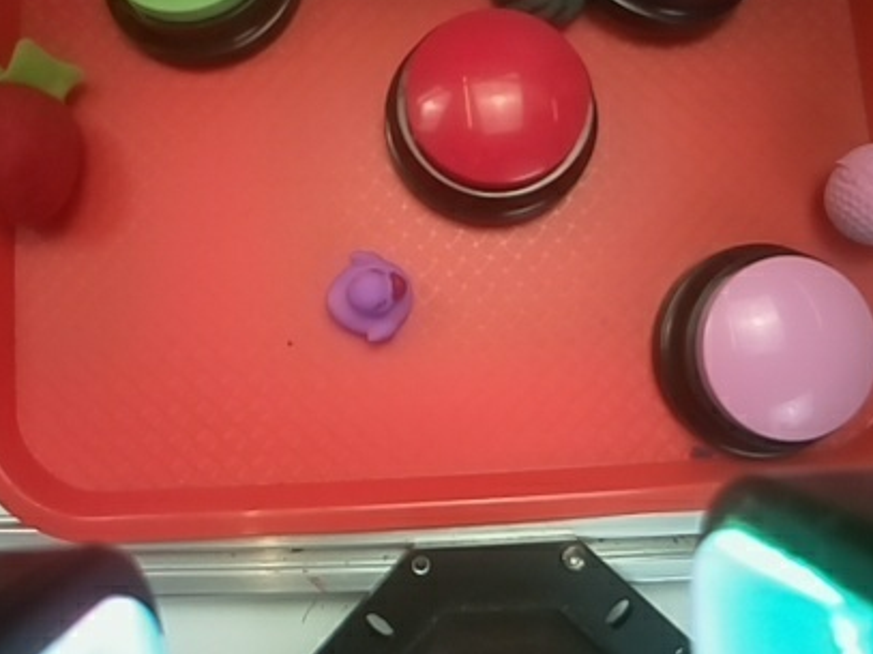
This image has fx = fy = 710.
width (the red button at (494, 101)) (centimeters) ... 7.2
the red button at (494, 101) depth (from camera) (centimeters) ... 26.0
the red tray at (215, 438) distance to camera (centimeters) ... 28.4
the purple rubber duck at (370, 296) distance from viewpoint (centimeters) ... 26.8
